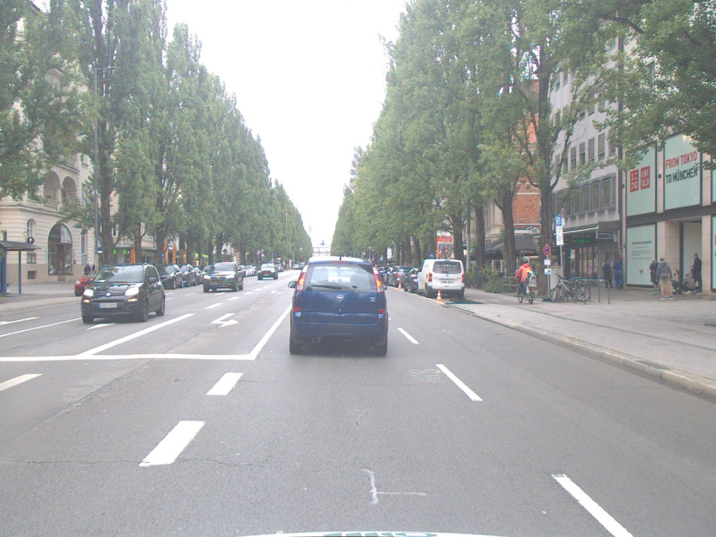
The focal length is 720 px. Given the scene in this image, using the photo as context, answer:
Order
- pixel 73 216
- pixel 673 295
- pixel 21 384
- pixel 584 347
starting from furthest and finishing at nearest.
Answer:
pixel 73 216, pixel 673 295, pixel 584 347, pixel 21 384

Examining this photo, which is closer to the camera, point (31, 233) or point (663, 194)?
point (663, 194)

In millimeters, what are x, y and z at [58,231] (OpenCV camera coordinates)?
(-21791, -2581, 52076)

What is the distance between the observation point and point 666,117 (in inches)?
659

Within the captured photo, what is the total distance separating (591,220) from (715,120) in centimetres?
3147

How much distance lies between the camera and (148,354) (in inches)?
478

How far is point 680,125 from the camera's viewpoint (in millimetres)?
17465

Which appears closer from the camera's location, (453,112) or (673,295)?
(673,295)

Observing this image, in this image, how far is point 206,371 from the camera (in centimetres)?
1017

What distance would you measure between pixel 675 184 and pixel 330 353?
98.5ft

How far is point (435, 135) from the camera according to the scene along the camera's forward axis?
48.1 metres

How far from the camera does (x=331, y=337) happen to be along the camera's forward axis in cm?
1133

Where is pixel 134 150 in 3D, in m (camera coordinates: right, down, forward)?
(-16.15, -8.12, 51.88)

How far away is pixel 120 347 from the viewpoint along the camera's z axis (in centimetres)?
1317

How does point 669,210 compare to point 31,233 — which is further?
point 31,233

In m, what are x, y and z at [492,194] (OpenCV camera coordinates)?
(6.30, -3.28, 33.85)

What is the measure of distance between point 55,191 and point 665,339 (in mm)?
55322

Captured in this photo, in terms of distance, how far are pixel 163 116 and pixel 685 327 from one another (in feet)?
179

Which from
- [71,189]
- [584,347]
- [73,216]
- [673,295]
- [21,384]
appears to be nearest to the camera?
[21,384]

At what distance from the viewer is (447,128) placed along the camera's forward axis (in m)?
49.2

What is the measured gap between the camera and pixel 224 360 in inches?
451

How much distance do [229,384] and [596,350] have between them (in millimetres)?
7153

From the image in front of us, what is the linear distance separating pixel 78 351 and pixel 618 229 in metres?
36.2
